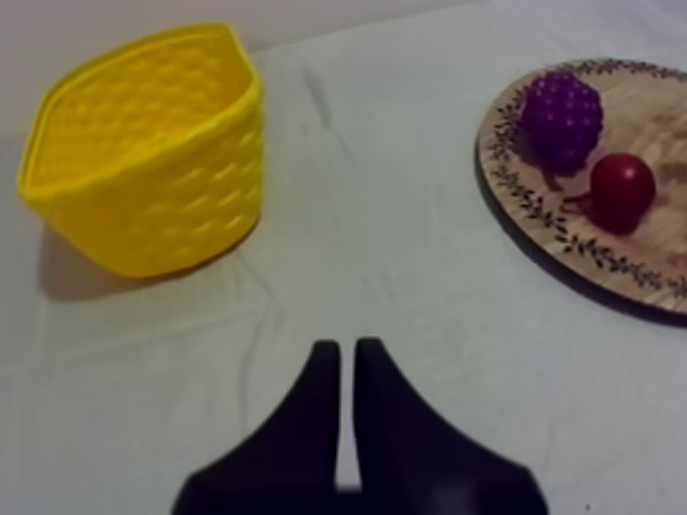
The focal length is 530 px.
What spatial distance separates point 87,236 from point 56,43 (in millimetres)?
397

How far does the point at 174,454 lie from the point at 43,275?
0.237 metres

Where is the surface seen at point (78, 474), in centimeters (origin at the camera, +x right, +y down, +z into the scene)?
(-16.9, 13.9, 28.7)

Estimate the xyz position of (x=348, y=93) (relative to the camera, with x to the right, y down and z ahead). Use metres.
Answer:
(0.006, -0.170, 0.532)

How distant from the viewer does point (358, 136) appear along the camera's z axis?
1.570ft

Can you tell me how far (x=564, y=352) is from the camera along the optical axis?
0.979 ft

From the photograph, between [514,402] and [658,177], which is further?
[658,177]

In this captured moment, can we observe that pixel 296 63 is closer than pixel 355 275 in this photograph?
No

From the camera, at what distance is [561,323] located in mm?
312

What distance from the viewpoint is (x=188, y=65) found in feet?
1.587

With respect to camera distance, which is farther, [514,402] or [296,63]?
[296,63]

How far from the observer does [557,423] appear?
0.884 feet

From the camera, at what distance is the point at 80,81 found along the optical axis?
446mm

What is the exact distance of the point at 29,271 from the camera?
0.431 m

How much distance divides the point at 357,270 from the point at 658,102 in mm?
350

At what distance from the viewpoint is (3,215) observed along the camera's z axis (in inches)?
19.87

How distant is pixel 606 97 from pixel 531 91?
121 mm
